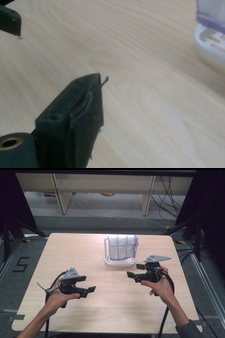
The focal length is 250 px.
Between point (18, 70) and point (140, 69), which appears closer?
point (140, 69)

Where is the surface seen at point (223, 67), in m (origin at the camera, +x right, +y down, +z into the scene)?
(0.122, -0.018, 0.261)

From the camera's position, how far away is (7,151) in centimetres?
6.7

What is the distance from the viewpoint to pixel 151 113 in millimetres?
268

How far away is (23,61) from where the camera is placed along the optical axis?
393 mm

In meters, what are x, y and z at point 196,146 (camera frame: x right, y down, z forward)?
(0.079, 0.059, 0.229)

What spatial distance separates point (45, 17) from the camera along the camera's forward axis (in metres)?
0.454

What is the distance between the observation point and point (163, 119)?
25.8cm

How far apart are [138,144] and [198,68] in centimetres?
11.3

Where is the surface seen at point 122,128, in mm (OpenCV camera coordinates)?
(12, 46, 268)

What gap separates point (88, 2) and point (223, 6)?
29.3 centimetres

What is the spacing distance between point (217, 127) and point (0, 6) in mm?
242

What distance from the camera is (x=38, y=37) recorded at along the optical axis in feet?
1.387

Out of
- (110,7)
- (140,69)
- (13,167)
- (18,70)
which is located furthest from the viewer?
(110,7)

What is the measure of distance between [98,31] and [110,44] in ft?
0.128

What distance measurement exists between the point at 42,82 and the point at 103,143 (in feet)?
0.446

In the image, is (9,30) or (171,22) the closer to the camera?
(9,30)

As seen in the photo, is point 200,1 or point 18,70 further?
point 18,70

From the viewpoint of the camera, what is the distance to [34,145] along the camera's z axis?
68mm

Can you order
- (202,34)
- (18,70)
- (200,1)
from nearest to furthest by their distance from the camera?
(200,1) < (202,34) < (18,70)

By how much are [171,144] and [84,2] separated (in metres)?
0.310

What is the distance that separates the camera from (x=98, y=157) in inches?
10.13

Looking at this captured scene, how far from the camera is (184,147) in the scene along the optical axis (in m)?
0.232
